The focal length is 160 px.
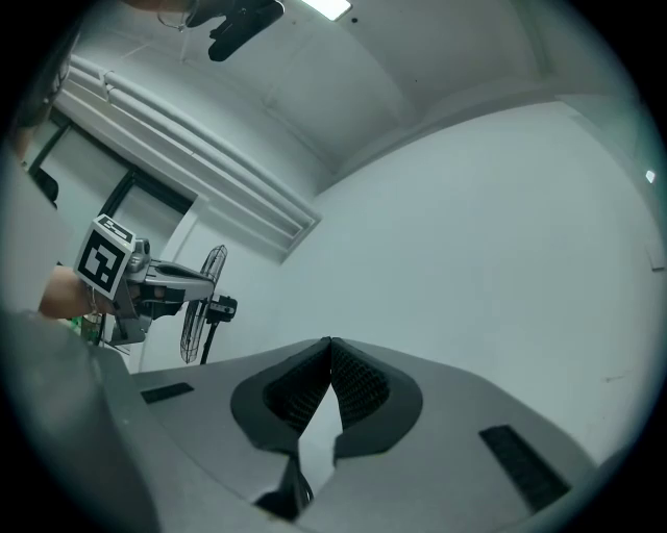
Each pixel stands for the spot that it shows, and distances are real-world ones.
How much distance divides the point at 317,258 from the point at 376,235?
1.621 ft

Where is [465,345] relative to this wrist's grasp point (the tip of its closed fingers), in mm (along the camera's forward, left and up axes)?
(234, -384, -177)

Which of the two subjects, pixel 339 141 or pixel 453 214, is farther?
pixel 339 141

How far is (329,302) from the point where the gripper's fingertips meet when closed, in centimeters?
74.8

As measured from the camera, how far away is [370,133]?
5.383 ft

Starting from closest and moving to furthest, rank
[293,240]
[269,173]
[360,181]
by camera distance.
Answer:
[269,173] < [360,181] < [293,240]

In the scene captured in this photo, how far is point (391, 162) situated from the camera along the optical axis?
103.7cm

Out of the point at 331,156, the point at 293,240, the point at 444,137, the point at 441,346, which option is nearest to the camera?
the point at 441,346

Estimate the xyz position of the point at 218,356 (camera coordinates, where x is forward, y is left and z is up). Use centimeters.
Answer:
(110.1, 101.8, -82.2)

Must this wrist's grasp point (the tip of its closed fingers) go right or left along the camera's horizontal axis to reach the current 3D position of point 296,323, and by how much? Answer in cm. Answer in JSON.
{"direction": "left", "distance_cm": 22.6}

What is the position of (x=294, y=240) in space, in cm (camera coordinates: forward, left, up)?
(165.3, 41.2, 25.2)

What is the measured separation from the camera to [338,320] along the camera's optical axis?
73.6cm

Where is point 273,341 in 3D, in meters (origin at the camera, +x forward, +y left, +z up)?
(1.064, 0.441, -0.579)

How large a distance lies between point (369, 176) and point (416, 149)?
0.417m

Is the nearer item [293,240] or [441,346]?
[441,346]

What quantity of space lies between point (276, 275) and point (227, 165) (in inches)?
43.81

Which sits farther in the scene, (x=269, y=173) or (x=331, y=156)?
(x=331, y=156)

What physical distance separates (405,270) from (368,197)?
660 mm

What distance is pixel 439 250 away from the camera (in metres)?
0.529

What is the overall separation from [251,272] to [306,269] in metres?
0.636

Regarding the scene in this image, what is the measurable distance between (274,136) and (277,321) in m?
2.075

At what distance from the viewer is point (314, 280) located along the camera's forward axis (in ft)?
3.416

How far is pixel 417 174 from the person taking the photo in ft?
2.570

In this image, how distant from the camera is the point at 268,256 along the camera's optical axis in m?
1.559

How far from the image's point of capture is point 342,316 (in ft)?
2.389

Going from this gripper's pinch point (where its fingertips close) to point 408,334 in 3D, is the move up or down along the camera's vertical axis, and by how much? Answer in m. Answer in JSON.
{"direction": "down", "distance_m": 0.186}

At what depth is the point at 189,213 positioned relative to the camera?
1.065 meters
